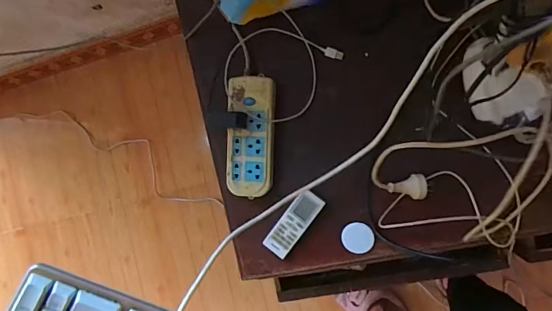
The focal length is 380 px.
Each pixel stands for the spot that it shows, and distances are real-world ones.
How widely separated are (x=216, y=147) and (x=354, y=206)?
270mm

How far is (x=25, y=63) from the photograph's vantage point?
1.189m

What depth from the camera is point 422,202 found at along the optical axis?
1.898 ft

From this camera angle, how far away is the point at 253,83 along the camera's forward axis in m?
0.618

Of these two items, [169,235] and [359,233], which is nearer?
[359,233]

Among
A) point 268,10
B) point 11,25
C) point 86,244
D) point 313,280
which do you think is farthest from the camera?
point 86,244

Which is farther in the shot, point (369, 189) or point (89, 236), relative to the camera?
point (89, 236)

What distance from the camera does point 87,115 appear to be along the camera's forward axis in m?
1.303

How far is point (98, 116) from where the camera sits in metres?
1.298

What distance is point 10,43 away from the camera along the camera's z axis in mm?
1095

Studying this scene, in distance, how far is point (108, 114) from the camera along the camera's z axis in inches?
50.71

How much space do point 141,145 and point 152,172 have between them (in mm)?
97

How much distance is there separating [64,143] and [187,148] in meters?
0.476

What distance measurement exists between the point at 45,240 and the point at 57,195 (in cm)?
18.0

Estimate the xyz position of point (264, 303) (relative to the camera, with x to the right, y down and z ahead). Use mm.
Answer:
(-36, 465, 1188)

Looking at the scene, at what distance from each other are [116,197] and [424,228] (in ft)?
3.353

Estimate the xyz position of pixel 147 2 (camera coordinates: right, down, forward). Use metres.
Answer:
(-0.343, -0.408, 1.012)

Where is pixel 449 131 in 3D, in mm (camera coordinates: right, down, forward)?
(260, -35, 569)

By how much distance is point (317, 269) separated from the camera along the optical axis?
65.9 centimetres

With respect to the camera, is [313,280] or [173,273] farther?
[173,273]

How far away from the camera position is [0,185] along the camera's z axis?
1.410m

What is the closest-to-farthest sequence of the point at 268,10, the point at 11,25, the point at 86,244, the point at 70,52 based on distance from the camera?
1. the point at 268,10
2. the point at 11,25
3. the point at 70,52
4. the point at 86,244

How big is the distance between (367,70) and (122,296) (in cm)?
49.2
